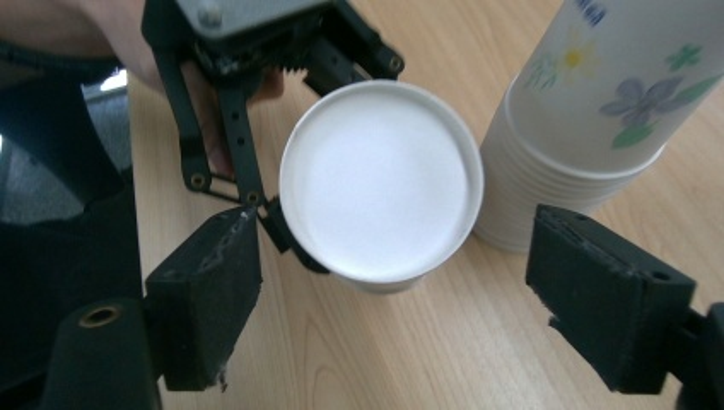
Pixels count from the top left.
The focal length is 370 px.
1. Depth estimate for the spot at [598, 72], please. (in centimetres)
~12.5 centimetres
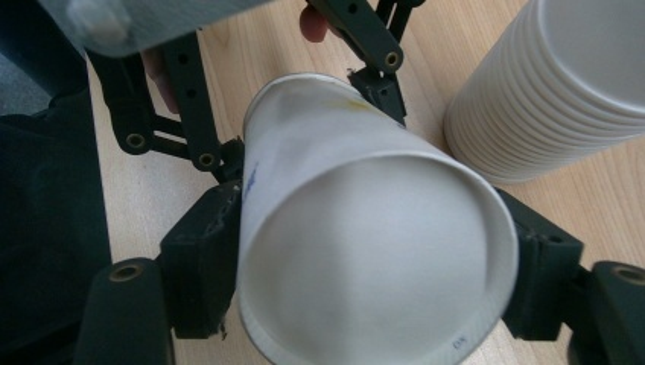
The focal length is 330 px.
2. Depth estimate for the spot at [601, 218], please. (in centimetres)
~19.9 centimetres
